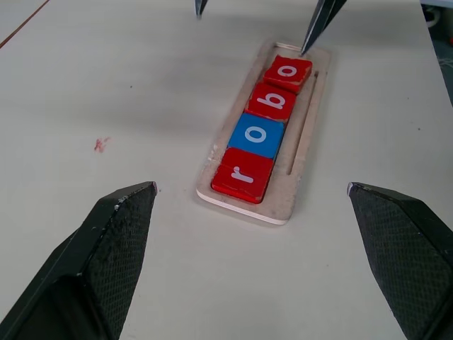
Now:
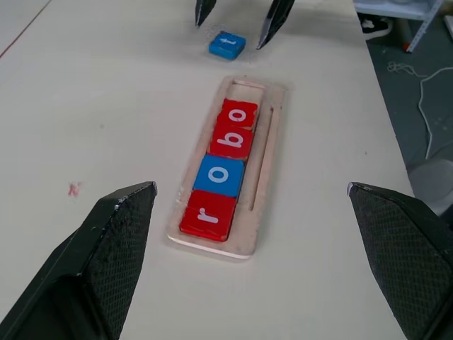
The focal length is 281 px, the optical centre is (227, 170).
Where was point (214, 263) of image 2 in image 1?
[246, 226]
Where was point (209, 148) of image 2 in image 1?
[248, 106]
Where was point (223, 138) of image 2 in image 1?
[263, 98]
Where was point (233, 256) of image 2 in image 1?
[266, 220]
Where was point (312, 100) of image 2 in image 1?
[360, 69]
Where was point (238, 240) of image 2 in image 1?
[273, 203]
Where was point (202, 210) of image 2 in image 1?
[236, 168]
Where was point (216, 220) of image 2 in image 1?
[251, 180]
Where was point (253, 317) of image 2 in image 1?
[285, 286]
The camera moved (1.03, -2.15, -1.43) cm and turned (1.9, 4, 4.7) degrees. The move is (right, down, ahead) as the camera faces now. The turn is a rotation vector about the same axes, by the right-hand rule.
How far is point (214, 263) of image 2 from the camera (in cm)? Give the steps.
Match in image 1: (246, 226)
Lens distortion: small
With the camera's turn undone = (246, 226) rotated by (-1.9, -4, -4.7) degrees = (231, 235)
Disparity in y = 235 - 263 = -28 px
Pixels from centre = 235 - 170 = 65 px
Depth = (focal length * move down - pixels from centre * move ahead) / disparity = (281 * (-2.15) - 65 * (-1.43)) / (-28) = (-604.15 - (-92.95)) / (-28) = -511.2 / (-28) = 18.3 cm
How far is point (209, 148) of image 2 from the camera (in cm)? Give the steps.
Match in image 1: (248, 106)
Lens distortion: small
With the camera's turn undone = (248, 106) rotated by (-1.9, -4, -4.7) degrees = (223, 115)
Disparity in y = 115 - 148 = -33 px
Pixels from centre = 115 - 170 = -55 px
Depth = (focal length * move down - pixels from centre * move ahead) / disparity = (281 * (-2.15) - (-55) * (-1.43)) / (-33) = (-604.15 - 78.65) / (-33) = -682.8 / (-33) = 20.7 cm
